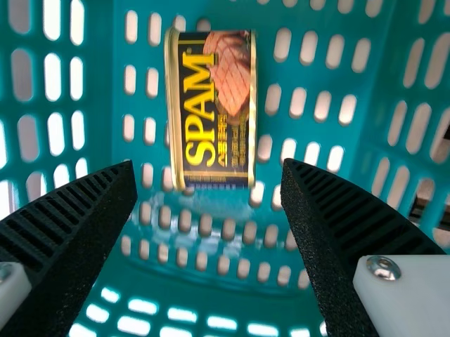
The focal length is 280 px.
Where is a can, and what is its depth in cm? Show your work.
Position in the image: (210, 108)
Opposite edges: (209, 31), (215, 186)
Apparent size = sqrt((215 - 209)^2 + (186 - 31)^2) = 155 px
Real size: about 8.8 cm
Distance from the camera = focal length * real size / apparent size = 280 * 8.8 / 155 = 15.9 cm
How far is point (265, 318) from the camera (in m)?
0.228
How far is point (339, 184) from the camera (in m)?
0.107
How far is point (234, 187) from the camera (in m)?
0.169
